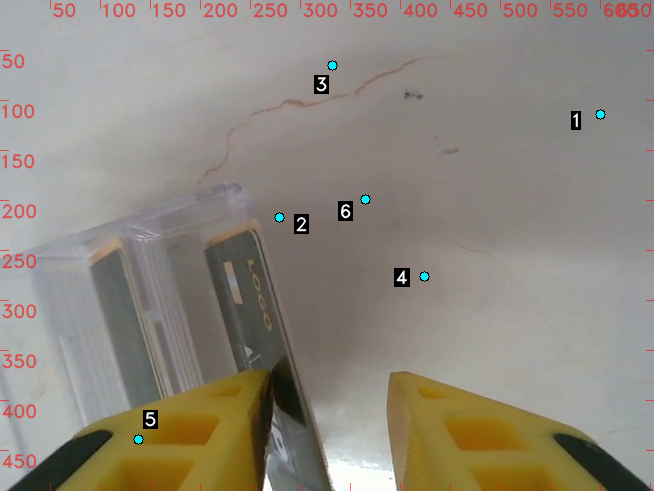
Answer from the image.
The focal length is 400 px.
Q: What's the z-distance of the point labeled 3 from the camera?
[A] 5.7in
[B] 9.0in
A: [A]
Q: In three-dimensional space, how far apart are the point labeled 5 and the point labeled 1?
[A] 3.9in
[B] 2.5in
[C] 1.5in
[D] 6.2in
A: [D]
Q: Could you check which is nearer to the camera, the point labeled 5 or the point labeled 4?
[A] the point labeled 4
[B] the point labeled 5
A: [B]
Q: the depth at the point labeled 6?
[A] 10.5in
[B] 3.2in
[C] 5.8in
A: [C]
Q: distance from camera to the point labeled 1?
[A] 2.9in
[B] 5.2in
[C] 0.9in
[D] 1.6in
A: [B]
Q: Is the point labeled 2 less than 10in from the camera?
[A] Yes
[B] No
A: [A]
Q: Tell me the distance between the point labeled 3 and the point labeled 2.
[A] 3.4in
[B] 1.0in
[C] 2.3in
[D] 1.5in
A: [C]
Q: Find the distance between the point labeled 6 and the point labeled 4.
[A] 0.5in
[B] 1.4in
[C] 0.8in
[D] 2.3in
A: [B]
